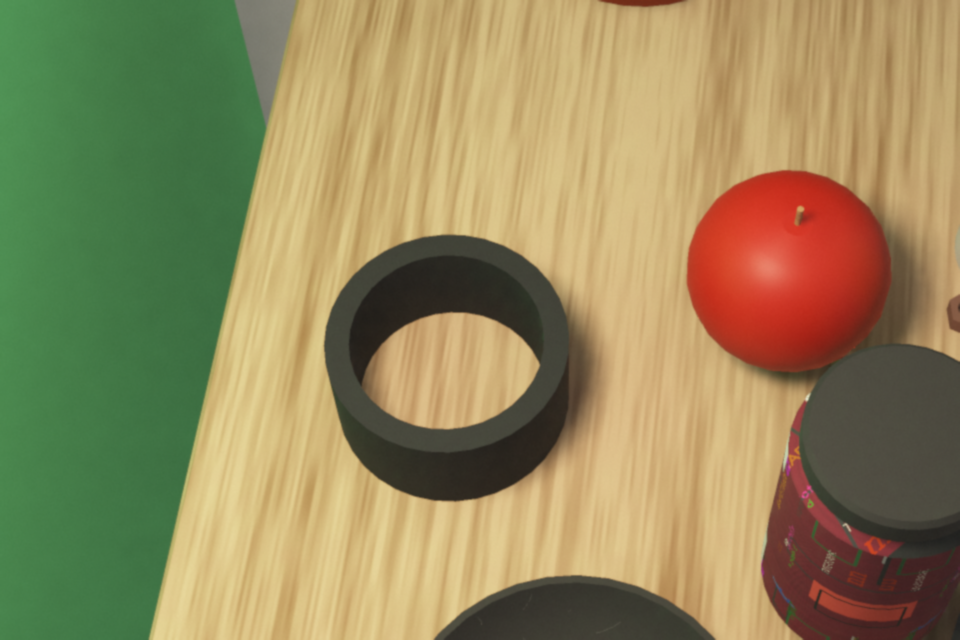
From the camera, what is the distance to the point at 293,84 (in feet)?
2.818

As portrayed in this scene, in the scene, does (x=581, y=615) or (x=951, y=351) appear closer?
(x=581, y=615)

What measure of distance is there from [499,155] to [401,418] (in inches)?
5.23

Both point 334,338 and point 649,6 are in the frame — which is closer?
point 334,338

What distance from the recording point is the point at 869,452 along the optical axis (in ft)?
2.038

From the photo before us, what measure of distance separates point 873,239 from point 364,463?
219mm

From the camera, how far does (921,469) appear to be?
0.618 meters

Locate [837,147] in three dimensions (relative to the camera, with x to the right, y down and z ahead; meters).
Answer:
(0.156, -0.075, 0.831)

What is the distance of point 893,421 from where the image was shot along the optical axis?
62.6 cm

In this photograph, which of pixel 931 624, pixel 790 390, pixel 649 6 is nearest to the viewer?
pixel 931 624

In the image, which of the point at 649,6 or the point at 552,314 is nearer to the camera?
the point at 552,314

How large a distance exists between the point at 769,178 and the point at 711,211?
0.085 ft

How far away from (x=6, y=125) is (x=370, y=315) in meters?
0.281

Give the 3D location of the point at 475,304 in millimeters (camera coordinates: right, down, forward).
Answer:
(-2, -6, 791)

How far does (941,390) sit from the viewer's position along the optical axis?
0.631 metres

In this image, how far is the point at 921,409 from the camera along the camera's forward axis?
0.628 meters

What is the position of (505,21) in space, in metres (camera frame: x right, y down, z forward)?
(0.012, -0.136, 0.871)

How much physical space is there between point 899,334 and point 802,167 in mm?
89

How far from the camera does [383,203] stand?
0.827 m

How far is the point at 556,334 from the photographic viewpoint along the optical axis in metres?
0.739

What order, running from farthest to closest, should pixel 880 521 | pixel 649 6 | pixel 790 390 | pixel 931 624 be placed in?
pixel 649 6, pixel 790 390, pixel 931 624, pixel 880 521

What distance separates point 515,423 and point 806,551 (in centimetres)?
12.5

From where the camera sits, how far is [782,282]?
723 millimetres
